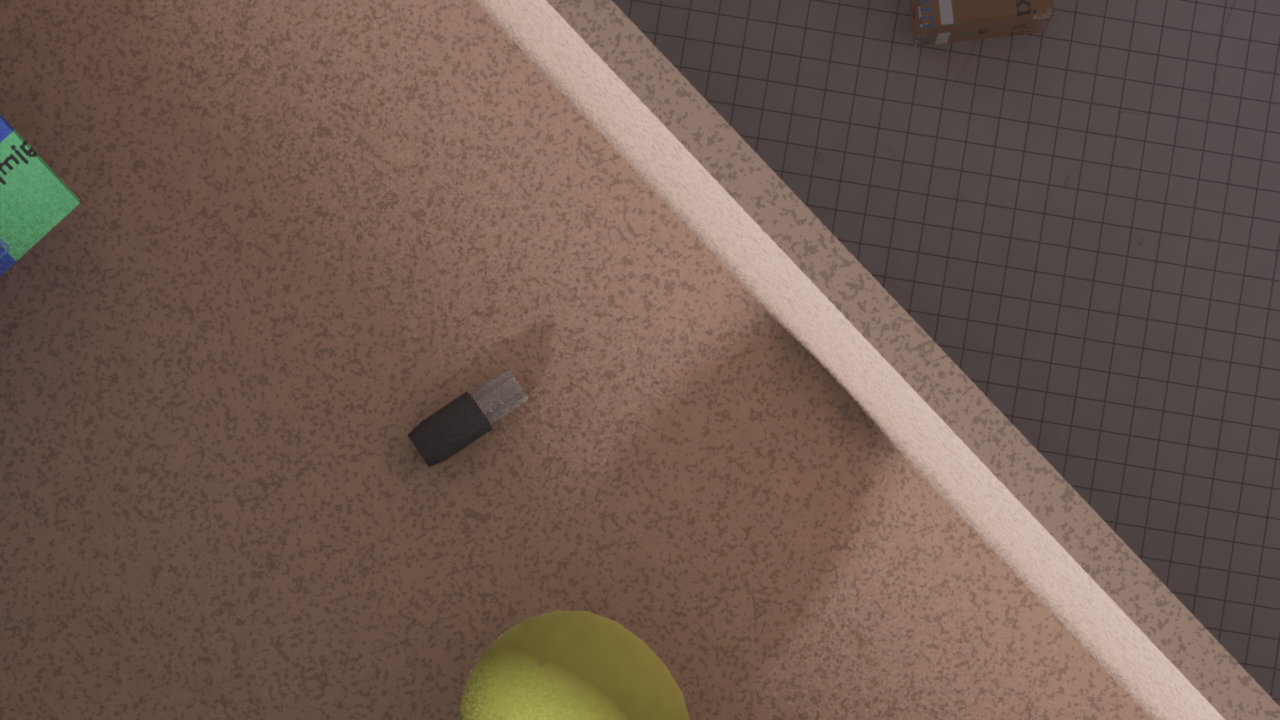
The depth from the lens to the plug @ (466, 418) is 1.50 meters.
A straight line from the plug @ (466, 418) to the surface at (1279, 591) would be 0.27 meters long.
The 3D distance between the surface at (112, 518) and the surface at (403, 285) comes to 0.12 meters.
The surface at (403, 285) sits 1.52 meters from the camera.
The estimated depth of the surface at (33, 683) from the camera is 1.51 meters.
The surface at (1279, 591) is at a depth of 1.51 meters.
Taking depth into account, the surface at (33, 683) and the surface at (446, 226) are 0.20 meters apart.
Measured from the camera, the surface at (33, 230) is 1.46 meters away.
